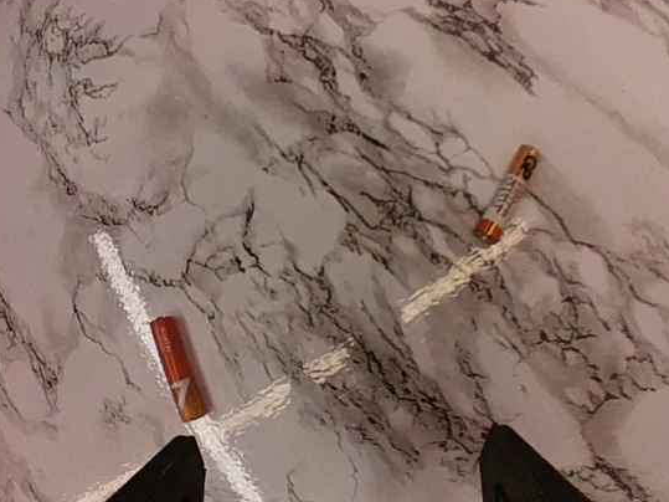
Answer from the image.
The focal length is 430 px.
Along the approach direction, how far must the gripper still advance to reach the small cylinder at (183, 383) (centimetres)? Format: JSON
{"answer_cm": 5.5}
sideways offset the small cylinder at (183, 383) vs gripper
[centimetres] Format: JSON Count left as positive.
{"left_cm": 6.3}
